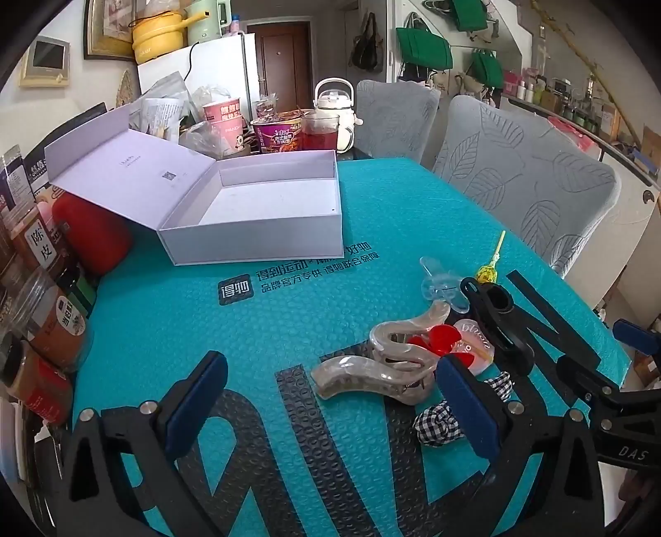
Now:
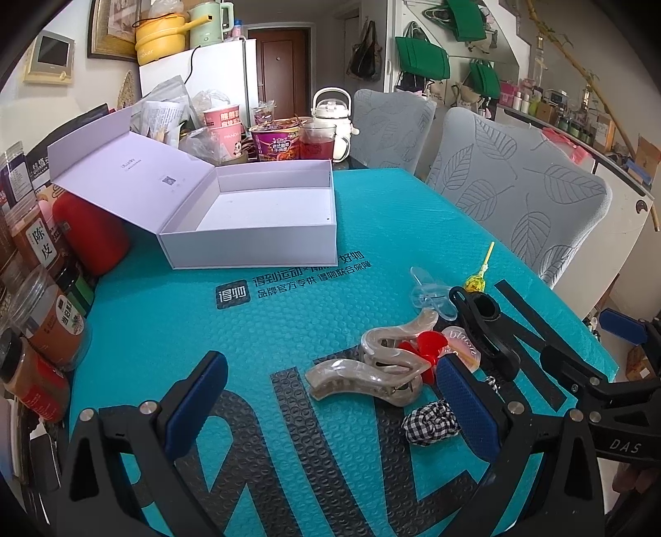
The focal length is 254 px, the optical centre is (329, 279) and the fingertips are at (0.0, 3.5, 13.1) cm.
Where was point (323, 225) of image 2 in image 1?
[328, 216]
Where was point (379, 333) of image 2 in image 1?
[388, 328]
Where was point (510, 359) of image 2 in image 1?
[524, 353]
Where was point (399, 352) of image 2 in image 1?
[410, 348]
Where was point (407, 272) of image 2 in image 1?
[416, 263]
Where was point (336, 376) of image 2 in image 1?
[343, 374]
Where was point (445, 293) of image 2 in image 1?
[456, 284]
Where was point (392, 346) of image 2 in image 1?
[402, 341]
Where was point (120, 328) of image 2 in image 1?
[122, 327]
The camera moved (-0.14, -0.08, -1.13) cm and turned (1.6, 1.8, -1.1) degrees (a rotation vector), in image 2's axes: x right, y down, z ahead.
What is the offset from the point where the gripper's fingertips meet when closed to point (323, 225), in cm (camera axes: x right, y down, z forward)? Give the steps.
Same point in image 1: (328, 216)
Lens distortion: small
Corrected for the turn = (328, 216) rotated by (-1.6, -1.8, 1.1) degrees = (321, 223)
Shift in x = 321 - 323 = -2 px, too small to triangulate
Estimated depth: about 26.3 cm
Right of the camera = (x - centre x) * depth / focal length = (323 - 329) * 26.3 / 254 = -0.6 cm
Down from the camera = (y - centre y) * depth / focal length = (225 - 279) * 26.3 / 254 = -5.6 cm
From the fingertips = (right, down, depth) - fingertips = (-0.6, -5.6, 26.3) - (0.0, 3.5, 13.1) = (-0.6, -9.1, 13.2) cm
Between the fingers? no
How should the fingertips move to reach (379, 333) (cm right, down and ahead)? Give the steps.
Same point in image 1: (388, 328)
Lens distortion: small
Corrected for the turn = (388, 328) rotated by (-1.6, -1.8, 1.1) degrees = (379, 336)
Shift in y = 336 - 333 = 3 px, too small to triangulate
Estimated depth: about 19.2 cm
Right of the camera: about 3.9 cm
Down from the camera: about 4.3 cm
From the fingertips = (right, down, depth) - fingertips = (3.9, 4.3, 19.2) - (0.0, 3.5, 13.1) = (3.9, 0.8, 6.1) cm
Between the fingers? no
